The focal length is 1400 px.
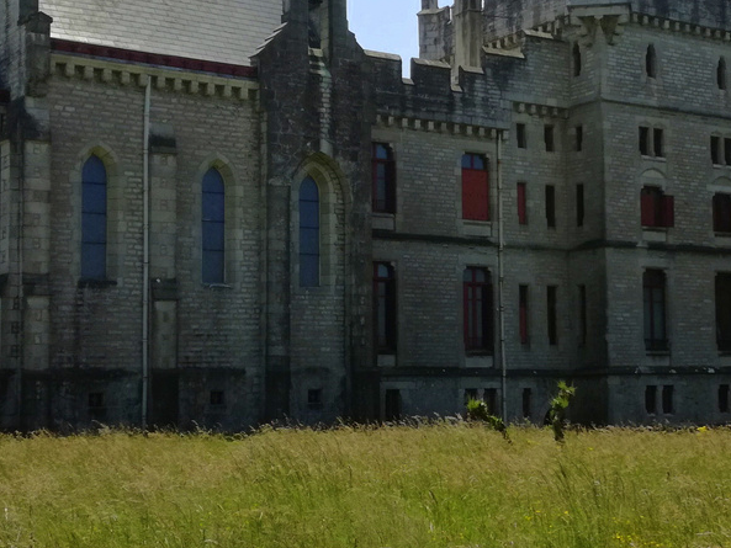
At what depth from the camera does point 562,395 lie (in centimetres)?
2773

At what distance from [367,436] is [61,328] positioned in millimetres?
9140

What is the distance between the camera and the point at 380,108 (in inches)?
1427

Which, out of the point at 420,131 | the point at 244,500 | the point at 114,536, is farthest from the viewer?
the point at 420,131

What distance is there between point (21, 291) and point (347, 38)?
394 inches

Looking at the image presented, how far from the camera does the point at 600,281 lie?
38.4 metres

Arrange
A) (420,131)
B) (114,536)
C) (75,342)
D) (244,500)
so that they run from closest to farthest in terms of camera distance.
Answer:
(114,536)
(244,500)
(75,342)
(420,131)

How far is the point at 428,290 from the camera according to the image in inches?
1444

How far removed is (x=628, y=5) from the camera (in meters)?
38.3

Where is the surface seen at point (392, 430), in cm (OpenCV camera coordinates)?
(52, 287, 2589)

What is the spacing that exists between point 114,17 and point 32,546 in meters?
23.2

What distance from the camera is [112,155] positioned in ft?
102

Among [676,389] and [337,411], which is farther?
[676,389]

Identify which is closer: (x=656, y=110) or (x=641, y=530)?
(x=641, y=530)

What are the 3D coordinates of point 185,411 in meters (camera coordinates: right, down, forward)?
(-3.85, 2.99, 31.08)

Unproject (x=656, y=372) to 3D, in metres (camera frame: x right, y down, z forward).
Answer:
(8.07, 2.75, 38.31)

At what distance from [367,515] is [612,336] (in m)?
26.0

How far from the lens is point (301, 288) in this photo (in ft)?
109

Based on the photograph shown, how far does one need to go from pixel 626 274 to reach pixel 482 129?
5.67m

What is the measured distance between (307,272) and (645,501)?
2027 cm

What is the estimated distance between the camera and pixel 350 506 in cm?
1368

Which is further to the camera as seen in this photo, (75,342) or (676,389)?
(676,389)

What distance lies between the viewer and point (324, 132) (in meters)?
33.6
